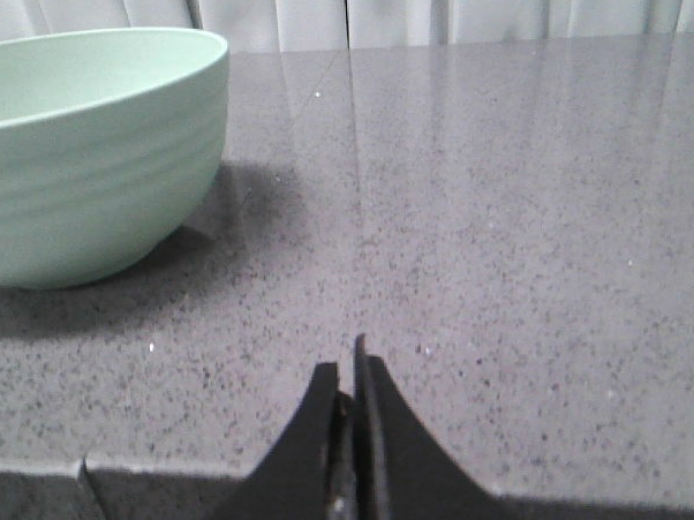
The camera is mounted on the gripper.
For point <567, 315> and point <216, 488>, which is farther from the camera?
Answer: Point <567, 315>
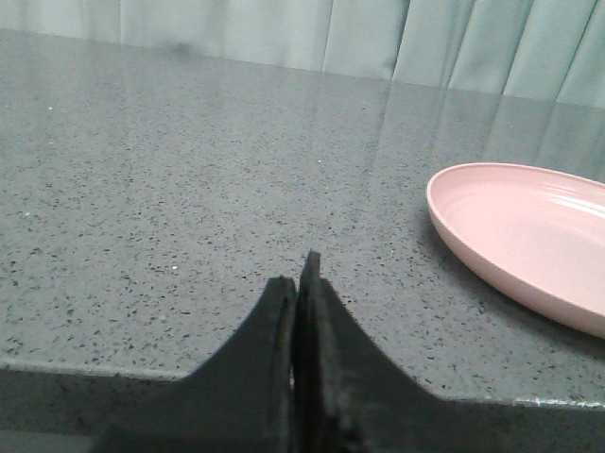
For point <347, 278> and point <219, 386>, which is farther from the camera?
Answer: Point <347, 278>
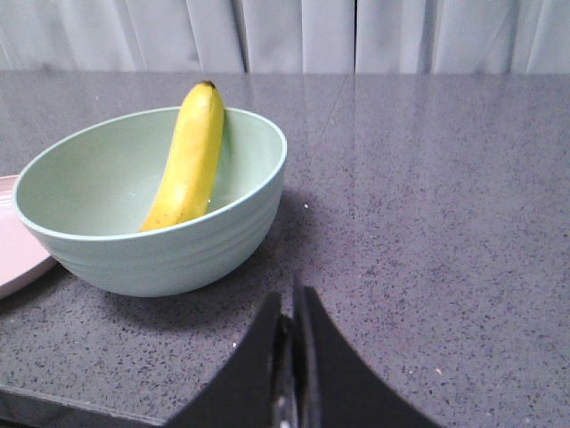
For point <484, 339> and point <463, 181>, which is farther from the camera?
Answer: Point <463, 181>
